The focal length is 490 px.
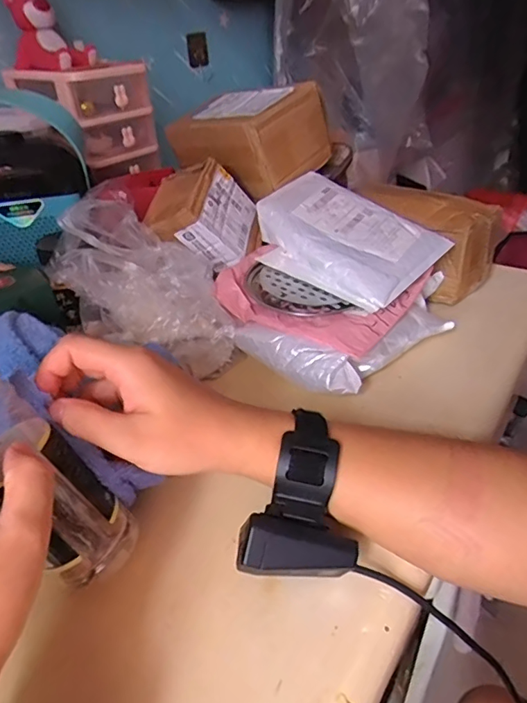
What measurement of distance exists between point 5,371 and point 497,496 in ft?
1.19

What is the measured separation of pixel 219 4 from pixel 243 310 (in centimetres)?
69.7

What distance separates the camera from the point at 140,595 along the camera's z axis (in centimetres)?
31.7

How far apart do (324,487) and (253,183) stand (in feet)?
1.35

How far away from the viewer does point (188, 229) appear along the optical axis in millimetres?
525

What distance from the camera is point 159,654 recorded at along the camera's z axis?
0.940 feet

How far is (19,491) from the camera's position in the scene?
0.23 meters

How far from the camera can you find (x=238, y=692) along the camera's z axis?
10.42 inches

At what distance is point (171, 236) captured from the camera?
0.54m

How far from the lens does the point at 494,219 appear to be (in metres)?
0.54

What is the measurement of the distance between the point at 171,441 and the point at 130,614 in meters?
0.12

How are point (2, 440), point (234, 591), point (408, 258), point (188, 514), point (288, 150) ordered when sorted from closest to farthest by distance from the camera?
1. point (2, 440)
2. point (234, 591)
3. point (188, 514)
4. point (408, 258)
5. point (288, 150)

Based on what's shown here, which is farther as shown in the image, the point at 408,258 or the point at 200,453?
the point at 408,258

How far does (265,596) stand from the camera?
1.003 feet

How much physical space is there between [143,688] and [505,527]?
22.6 centimetres

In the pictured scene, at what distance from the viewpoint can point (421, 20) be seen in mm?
715

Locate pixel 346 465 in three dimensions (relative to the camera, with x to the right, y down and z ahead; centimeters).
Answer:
(5.1, 7.0, 30.1)

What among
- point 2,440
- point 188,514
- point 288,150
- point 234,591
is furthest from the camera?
point 288,150

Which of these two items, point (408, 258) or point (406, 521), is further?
point (408, 258)

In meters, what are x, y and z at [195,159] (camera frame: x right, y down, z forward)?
(-0.088, -0.247, 0.628)

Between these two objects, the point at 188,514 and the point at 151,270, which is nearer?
the point at 188,514

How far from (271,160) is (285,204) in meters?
0.06

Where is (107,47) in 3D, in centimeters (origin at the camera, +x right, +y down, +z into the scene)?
(-25.8, -50.4, 80.9)
